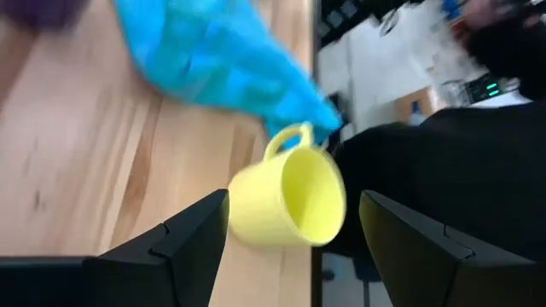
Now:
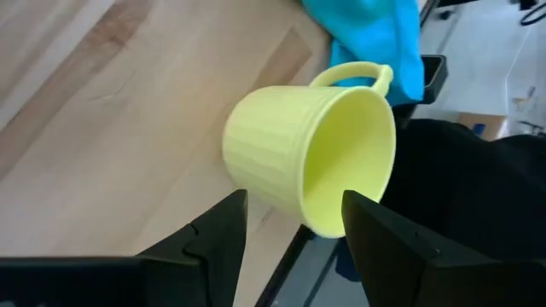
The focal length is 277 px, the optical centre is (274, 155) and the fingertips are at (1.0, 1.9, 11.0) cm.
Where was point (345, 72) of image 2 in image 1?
[282, 138]
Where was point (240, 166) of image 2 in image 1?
[247, 229]
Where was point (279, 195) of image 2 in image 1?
[280, 234]
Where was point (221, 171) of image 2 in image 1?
[234, 240]
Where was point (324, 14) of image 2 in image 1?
[252, 107]
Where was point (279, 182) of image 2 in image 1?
[276, 226]
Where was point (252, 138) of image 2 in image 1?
[248, 208]
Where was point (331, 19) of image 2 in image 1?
[257, 108]
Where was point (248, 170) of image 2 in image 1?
[253, 229]
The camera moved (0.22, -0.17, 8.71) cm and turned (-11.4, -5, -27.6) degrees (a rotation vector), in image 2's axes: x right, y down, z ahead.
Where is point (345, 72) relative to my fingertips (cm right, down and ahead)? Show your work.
In image 1: (282, 138)
Lens distortion: small
Without the rotation = (282, 138) rotated by (11.4, 5, 27.6) degrees = (327, 95)
Disparity in y = 95 - 72 = 23 px
Pixels from centre = 95 - 155 = -60 px
Depth = (focal length × move down - pixels from centre × move ahead) / disparity = (277 × (-0.17) - (-60) × 8.71) / 23 = (-47.09 - (-522.6)) / 23 = 475.51 / 23 = 20.7 cm
Right of the camera = (x - centre x) × depth / focal length = (345 - 274) × 20.7 / 277 = 5.3 cm
Down from the camera = (y - centre y) × depth / focal length = (72 - 155) × 20.7 / 277 = -6.2 cm
Offset = (right, down, depth) - fingertips = (5.3, -6.2, 20.7) - (1.0, 1.9, 11.0) = (4.3, -8.1, 9.7) cm
Would closing now pinch that exact spot? no
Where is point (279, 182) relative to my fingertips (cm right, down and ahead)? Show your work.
In image 1: (276, 226)
Lens distortion: small
Without the rotation = (276, 226) rotated by (11.4, 5, 27.6) degrees = (280, 170)
Disparity in y = 170 - 182 = -12 px
Pixels from centre = 170 - 155 = 15 px
Depth = (focal length × move down - pixels from centre × move ahead) / disparity = (277 × (-0.17) - 15 × 8.71) / (-12) = (-47.09 - 130.65) / (-12) = -177.74 / (-12) = 14.8 cm
Right of the camera = (x - centre x) × depth / focal length = (279 - 274) × 14.8 / 277 = 0.3 cm
Down from the camera = (y - centre y) × depth / focal length = (182 - 155) × 14.8 / 277 = 1.4 cm
Offset = (right, down, depth) - fingertips = (0.3, 1.4, 14.8) - (1.0, 1.9, 11.0) = (-0.7, -0.5, 3.8) cm
Would closing now pinch that exact spot? no
